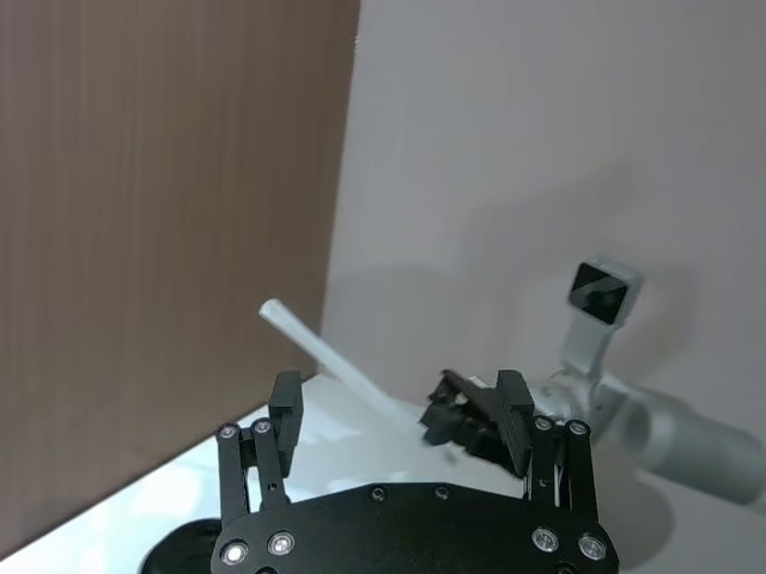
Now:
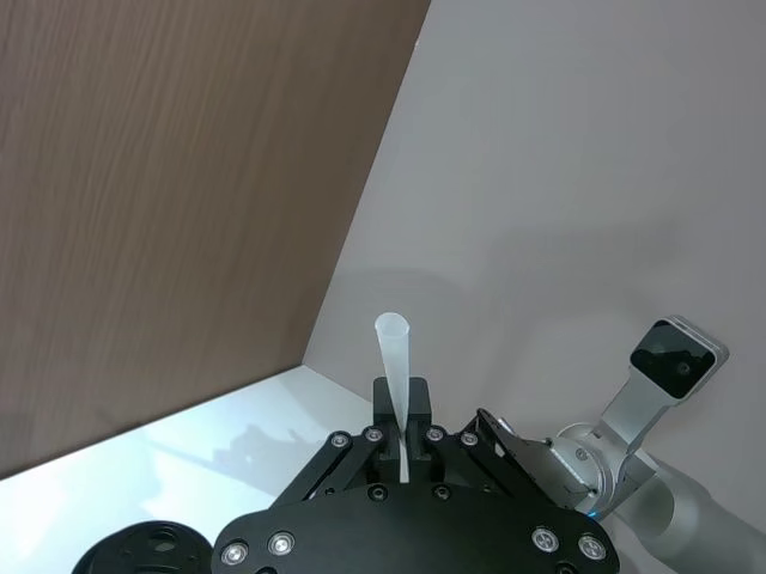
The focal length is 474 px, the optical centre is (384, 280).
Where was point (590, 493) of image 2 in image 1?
[559, 421]
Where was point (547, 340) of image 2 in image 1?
[528, 302]
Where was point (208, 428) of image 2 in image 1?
hidden
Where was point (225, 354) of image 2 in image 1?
[241, 378]
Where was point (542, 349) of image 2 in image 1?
[526, 312]
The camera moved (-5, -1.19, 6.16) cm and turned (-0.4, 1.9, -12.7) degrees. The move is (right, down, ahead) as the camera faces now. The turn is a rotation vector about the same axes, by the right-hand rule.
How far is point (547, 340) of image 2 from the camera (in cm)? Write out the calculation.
Same point in image 1: (528, 302)
Lens distortion: small
Without the rotation = (528, 302) rotated by (0.4, -1.9, 12.7) degrees = (503, 328)
Shift in x = 503 - 547 = -44 px
Pixels from centre = 503 - 384 = 119 px
Depth = (focal length × move right - pixels from centre × move ahead) / shift = (474 × (-5) - 119 × 6.16) / (-44) = (-2370 - 733.04) / (-44) = -3103.04 / (-44) = 70.5 cm
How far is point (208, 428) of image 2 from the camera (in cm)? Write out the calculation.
Same point in image 1: hidden, so can't triangulate
Depth by eye ≈ 59.9 cm
